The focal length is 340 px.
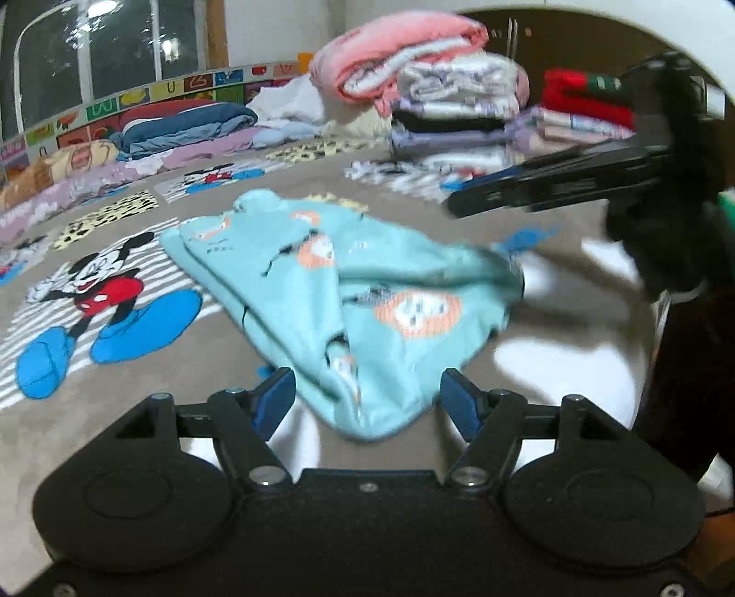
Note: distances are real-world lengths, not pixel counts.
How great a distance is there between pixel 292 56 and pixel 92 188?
133.8 centimetres

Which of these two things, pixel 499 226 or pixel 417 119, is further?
pixel 417 119

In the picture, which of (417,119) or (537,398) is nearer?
(537,398)

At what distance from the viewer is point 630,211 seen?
5.95 inches

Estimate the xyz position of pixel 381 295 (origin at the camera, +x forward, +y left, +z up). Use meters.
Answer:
(0.250, -0.009, 0.000)

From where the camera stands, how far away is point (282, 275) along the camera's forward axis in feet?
0.78

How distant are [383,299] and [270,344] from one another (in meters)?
0.09

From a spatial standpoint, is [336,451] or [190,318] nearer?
[336,451]

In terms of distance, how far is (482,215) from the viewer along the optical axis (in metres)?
0.40

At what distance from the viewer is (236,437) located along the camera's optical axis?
7.2cm

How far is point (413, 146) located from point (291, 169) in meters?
0.26

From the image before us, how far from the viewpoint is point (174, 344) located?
219 millimetres

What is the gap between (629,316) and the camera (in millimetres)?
228

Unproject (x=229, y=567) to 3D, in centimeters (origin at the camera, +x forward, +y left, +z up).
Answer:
(3.6, 2.1, -4.1)

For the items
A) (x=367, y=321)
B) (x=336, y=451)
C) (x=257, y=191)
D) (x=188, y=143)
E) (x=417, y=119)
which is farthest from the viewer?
(x=188, y=143)

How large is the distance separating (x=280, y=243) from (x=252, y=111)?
124.6 cm

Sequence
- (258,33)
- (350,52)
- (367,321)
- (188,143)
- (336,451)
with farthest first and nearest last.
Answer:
1. (258,33)
2. (188,143)
3. (350,52)
4. (367,321)
5. (336,451)

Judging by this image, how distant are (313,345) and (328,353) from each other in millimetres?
10

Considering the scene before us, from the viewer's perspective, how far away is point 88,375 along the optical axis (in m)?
0.19

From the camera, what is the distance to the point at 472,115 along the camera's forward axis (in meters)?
0.60

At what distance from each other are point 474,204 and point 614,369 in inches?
5.80

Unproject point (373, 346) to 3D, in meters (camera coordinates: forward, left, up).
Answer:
(0.203, -0.002, -0.030)

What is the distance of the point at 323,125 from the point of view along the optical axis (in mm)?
1196
